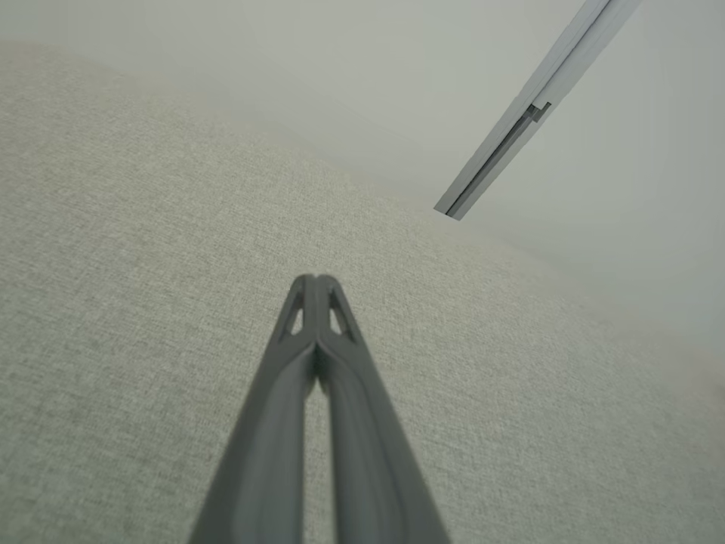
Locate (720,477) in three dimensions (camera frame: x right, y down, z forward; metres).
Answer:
(0.277, 0.160, 0.299)

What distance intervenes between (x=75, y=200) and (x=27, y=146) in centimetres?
6.2

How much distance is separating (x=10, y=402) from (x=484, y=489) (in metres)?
0.210

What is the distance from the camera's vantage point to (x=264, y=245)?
23.7 centimetres

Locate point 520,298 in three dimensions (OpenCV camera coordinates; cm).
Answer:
(14.2, 2.4, 35.0)

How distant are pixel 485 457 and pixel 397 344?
0.246 ft

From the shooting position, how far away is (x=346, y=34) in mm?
587

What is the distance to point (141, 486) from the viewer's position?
0.120 metres

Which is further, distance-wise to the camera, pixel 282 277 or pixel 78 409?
pixel 282 277

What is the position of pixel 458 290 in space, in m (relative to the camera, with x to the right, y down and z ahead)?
(0.077, 0.015, 0.310)

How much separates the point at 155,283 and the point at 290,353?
138mm

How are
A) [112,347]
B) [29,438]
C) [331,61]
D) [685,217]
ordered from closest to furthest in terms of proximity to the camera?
[29,438]
[112,347]
[331,61]
[685,217]

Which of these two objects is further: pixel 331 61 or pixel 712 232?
pixel 712 232

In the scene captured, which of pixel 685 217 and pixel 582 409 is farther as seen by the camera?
pixel 685 217

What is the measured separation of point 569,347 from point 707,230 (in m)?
0.682

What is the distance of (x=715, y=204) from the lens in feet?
2.388

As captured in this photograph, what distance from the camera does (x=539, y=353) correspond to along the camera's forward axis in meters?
0.296

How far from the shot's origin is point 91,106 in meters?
0.273

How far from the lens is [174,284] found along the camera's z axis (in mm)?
184

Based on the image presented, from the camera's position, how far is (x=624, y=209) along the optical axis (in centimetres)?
74.8

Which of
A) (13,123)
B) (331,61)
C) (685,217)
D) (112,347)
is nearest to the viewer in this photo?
(112,347)

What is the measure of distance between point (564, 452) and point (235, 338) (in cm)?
20.8

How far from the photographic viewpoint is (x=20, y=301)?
0.141 metres
